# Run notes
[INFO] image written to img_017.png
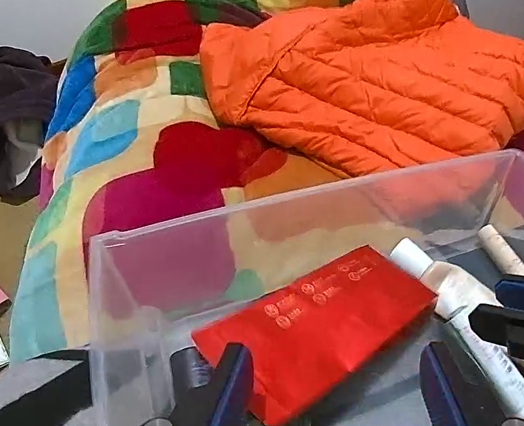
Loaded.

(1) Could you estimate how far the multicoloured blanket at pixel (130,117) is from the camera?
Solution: 54.4 centimetres
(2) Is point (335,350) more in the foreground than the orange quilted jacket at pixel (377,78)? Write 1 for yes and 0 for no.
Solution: 1
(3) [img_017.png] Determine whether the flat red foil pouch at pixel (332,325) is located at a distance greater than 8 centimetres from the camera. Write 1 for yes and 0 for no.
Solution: 1
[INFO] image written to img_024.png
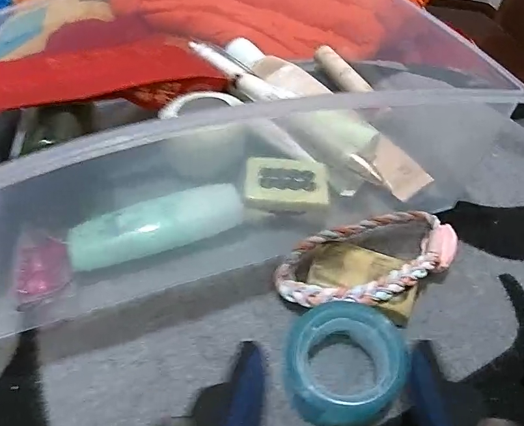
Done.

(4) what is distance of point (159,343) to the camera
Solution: 13.4 centimetres
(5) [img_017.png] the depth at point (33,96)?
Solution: 70.1 centimetres
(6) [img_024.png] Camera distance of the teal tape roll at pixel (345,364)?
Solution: 12.9 centimetres
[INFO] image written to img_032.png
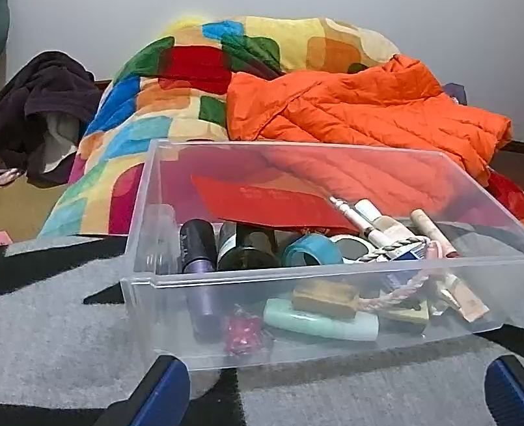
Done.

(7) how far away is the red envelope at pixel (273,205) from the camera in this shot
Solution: 29.0 centimetres
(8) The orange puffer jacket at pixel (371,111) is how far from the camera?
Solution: 64.3 centimetres
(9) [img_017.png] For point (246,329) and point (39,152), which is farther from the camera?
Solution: point (39,152)
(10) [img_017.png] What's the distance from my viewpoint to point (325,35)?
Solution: 49.1 centimetres
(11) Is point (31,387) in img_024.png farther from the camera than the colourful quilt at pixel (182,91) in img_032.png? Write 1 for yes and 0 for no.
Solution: 0
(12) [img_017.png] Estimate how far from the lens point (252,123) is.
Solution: 49.0 centimetres
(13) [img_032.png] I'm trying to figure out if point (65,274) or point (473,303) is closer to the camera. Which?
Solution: point (473,303)
